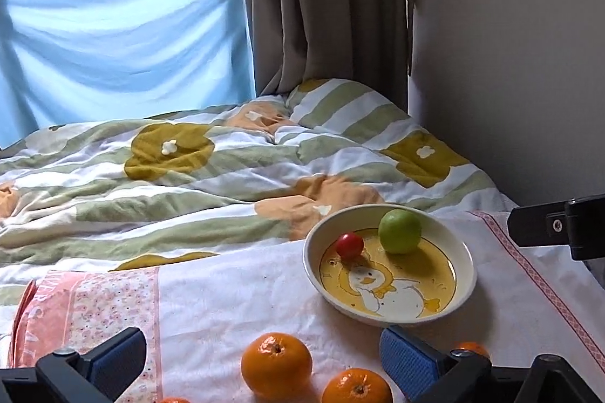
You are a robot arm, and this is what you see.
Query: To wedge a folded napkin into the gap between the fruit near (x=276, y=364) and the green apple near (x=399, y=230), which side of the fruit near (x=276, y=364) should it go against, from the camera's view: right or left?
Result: Right.
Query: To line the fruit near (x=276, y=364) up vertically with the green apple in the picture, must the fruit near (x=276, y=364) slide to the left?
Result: No.
